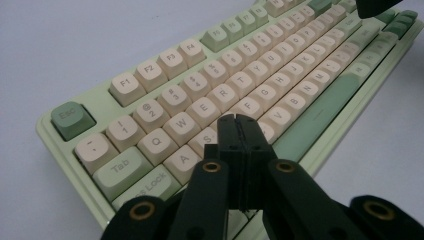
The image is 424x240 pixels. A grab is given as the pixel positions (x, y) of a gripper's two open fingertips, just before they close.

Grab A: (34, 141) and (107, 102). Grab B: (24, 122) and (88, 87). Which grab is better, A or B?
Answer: A

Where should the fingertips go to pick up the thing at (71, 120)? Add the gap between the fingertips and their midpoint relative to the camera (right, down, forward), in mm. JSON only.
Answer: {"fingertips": [[39, 142], [103, 103]], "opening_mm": 40, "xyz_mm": [-84, 1, 130]}

